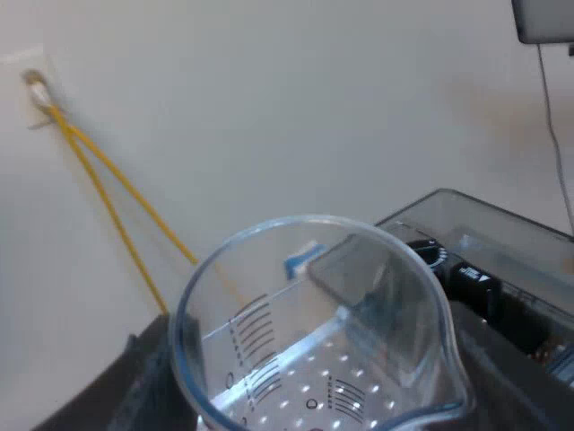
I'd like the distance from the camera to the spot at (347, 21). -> 103.0 centimetres.
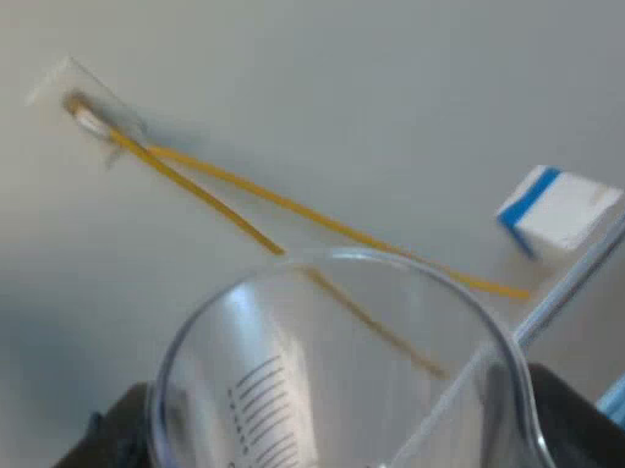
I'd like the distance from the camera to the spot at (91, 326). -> 95.3 centimetres.
